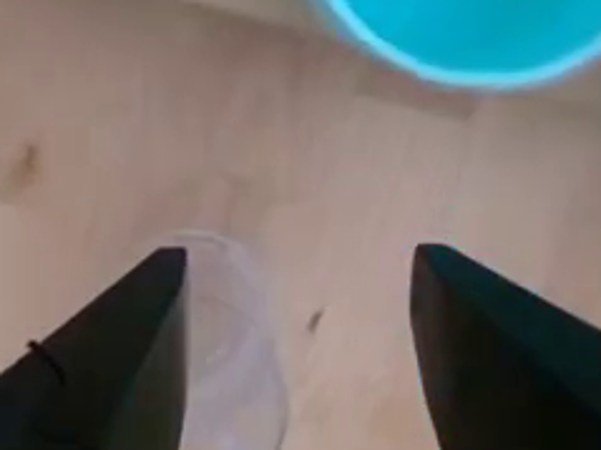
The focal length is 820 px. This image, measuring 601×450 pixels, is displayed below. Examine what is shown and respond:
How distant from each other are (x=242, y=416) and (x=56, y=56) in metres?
0.164

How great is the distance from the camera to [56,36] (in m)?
0.298

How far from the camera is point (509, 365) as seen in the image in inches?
3.16

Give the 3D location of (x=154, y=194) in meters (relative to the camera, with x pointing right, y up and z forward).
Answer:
(-0.058, 0.012, 0.316)

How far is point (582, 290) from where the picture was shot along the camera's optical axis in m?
0.341

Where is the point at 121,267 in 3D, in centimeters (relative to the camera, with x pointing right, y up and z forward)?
(-7.2, -1.7, 32.3)

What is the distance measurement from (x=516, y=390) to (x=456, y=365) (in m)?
0.014

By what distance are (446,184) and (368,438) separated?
0.363 ft

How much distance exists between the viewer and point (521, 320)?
84 millimetres

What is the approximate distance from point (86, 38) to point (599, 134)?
201mm

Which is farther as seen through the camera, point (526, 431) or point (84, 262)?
point (84, 262)

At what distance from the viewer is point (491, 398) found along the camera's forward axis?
0.085 m

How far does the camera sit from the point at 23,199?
1.026ft

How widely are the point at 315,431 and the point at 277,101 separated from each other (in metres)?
0.138

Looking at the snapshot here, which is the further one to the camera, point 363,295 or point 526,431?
point 363,295

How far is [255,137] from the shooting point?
1.029 feet

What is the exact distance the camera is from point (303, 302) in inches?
13.11

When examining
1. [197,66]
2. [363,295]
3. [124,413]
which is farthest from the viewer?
[363,295]

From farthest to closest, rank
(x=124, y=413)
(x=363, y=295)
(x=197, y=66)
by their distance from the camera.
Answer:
1. (x=363, y=295)
2. (x=197, y=66)
3. (x=124, y=413)

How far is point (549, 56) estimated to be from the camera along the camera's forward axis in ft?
0.591

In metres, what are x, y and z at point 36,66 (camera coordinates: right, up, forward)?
(-0.102, 0.061, 0.300)

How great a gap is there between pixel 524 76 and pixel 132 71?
0.172 meters
